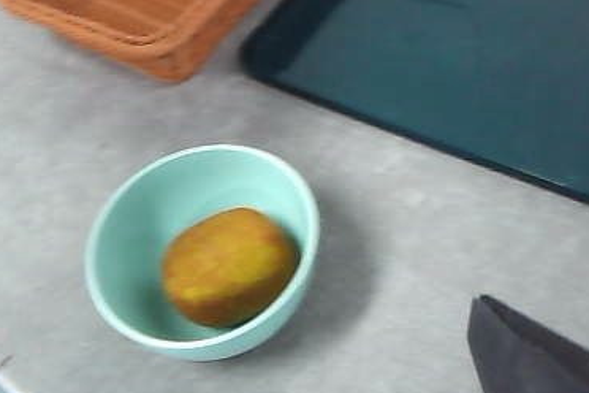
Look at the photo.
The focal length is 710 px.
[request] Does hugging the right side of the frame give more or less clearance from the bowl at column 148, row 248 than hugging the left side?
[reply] More.
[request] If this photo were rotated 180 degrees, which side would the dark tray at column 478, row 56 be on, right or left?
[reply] Left.
